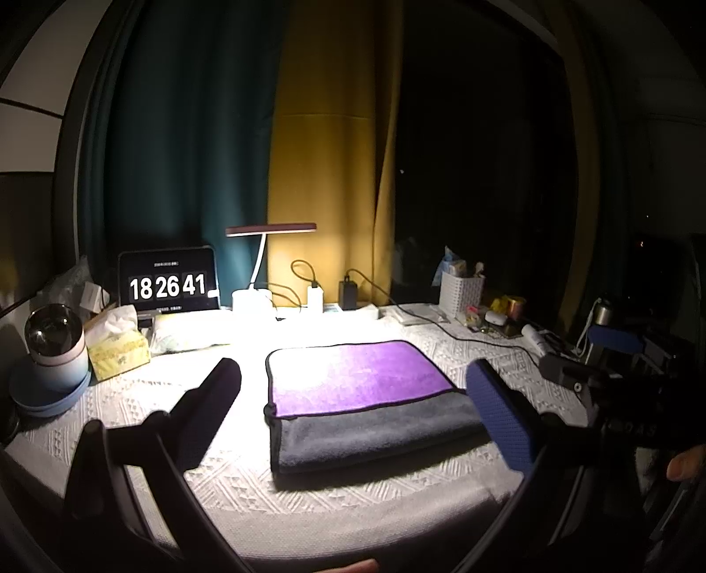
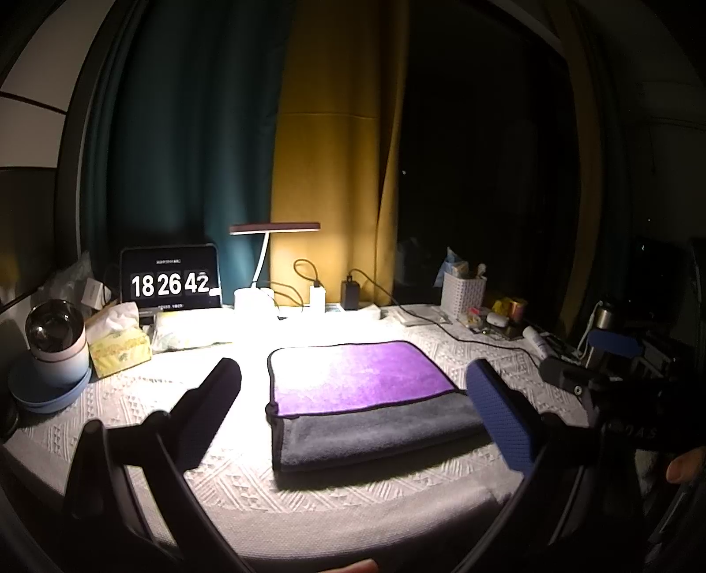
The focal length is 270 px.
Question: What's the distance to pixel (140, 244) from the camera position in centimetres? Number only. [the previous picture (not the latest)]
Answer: 52.2

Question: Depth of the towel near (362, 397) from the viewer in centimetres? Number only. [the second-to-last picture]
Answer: 38.5

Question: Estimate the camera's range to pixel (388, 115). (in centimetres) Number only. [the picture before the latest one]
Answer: 54.0

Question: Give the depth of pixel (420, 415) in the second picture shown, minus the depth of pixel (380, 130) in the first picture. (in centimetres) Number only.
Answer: -23.1

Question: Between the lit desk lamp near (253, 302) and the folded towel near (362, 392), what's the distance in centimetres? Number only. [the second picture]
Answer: 32.8

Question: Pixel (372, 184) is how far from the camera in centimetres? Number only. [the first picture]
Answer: 61.5

